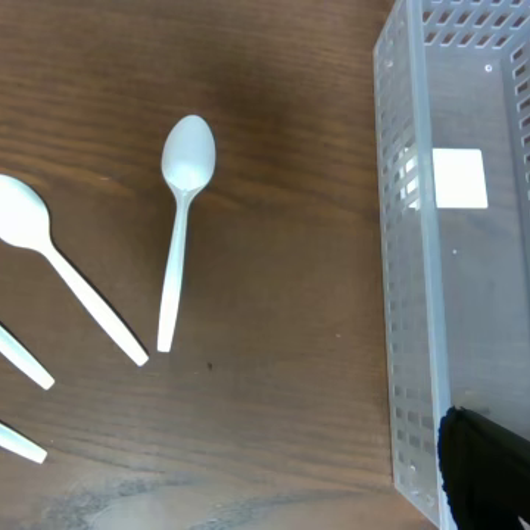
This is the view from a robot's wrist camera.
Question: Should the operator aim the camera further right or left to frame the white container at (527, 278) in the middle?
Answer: Right.

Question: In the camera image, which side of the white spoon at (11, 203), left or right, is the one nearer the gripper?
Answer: Right.

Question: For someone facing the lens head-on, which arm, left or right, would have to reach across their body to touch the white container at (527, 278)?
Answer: Right.

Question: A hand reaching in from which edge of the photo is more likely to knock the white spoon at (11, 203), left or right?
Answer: Left.

